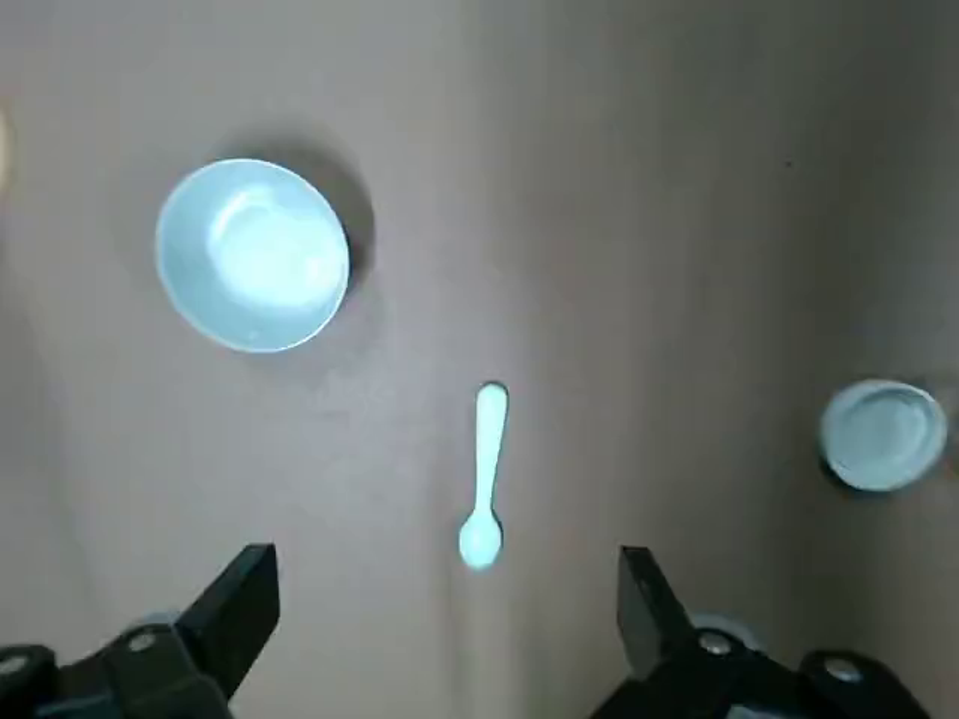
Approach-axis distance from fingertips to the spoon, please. Around 11.3 inches
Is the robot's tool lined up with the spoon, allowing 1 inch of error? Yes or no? No
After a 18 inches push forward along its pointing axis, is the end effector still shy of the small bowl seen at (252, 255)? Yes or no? No
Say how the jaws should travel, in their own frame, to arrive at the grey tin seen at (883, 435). Right 12.1 inches, then down 1.4 inches, then forward 11.2 inches
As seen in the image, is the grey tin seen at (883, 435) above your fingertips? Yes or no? Yes
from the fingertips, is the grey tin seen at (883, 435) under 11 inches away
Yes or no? No
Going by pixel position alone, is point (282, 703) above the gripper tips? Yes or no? No
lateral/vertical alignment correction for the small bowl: Left 6.1 inches, then up 3.8 inches
